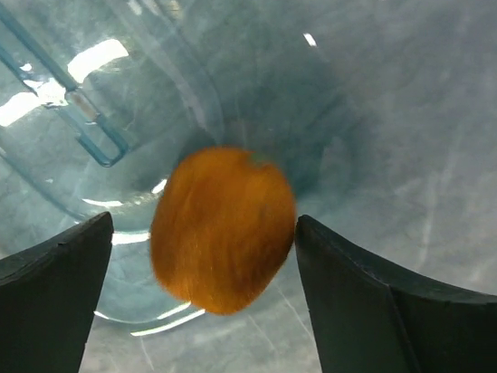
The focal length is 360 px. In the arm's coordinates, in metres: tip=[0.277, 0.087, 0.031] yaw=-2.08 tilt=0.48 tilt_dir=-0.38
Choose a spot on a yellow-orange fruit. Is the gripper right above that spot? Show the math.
Yellow-orange fruit: pixel (224, 222)
Going straight down, the gripper lands at: (201, 224)
Offset right in the picture ≈ 0.011 m
Offset up in the picture ≈ 0.014 m
Picture right, in the arm's axes = (cos(yaw), sin(yaw)) = (cos(-2.08), sin(-2.08)) = (-0.487, -0.873)
Picture up, in the arm's axes = (-sin(yaw), cos(yaw)) = (0.873, -0.487)
Move = offset right * picture right + offset up * picture up = 0.011 * (-0.487, -0.873) + 0.014 * (0.873, -0.487) = (0.007, -0.016) m
Goal = tip + move = (0.277, 0.087) + (0.007, -0.016) = (0.284, 0.071) m
Distance to move = sqrt(0.007^2 + (-0.016)^2) = 0.017 m
Lined up (within 0.02 m)? 0.017 < 0.02, so yes
